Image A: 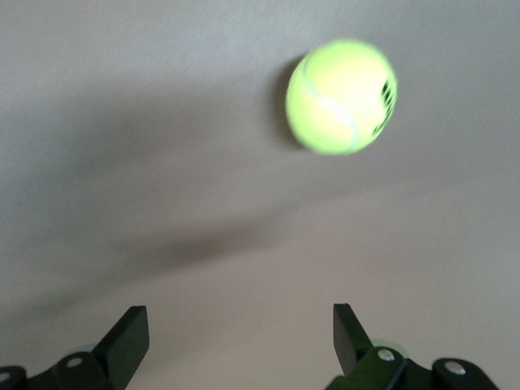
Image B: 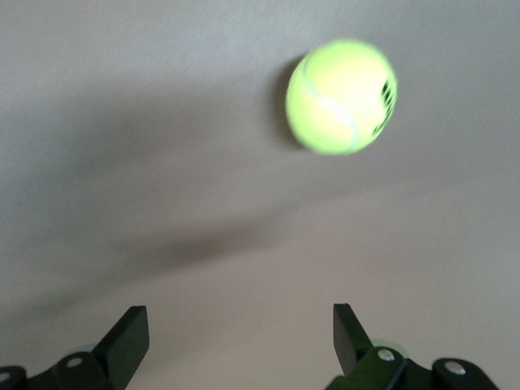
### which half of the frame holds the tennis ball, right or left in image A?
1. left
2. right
2

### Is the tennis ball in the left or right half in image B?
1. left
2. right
2

